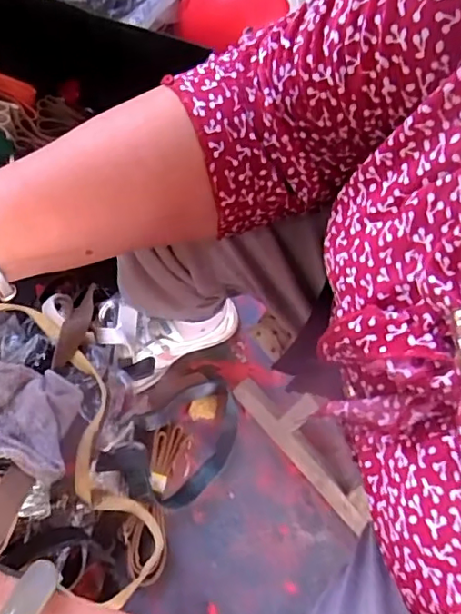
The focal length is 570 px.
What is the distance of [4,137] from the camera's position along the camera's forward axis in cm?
83.4

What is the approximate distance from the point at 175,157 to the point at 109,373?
44.6 centimetres

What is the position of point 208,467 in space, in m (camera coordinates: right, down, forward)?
(-0.032, 0.206, 0.764)

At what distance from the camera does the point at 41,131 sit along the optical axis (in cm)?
84.2

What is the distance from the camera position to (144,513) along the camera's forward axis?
711 millimetres

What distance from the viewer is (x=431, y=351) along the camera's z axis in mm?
267

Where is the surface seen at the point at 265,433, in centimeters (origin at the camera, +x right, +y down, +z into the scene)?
(4.4, 17.2, 81.6)

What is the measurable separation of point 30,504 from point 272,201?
45.0cm

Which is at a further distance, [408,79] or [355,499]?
[355,499]

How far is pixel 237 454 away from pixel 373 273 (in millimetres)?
546

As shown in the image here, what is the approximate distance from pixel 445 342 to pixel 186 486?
1.796 feet

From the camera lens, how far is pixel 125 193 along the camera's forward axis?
0.302 meters

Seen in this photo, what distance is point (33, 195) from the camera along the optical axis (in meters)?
0.275

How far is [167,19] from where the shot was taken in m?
0.921

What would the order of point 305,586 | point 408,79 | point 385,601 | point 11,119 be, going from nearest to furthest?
point 408,79
point 385,601
point 305,586
point 11,119

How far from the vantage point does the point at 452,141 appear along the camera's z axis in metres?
0.250

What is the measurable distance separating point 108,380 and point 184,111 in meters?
0.456

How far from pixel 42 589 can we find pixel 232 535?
57.6 cm

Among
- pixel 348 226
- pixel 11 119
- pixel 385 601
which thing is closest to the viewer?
pixel 348 226

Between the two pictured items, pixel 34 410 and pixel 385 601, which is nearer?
pixel 385 601

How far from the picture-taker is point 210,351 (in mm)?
856

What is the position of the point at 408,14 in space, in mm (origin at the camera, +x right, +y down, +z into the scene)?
(74, -123, 238)

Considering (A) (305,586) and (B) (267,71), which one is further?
(A) (305,586)
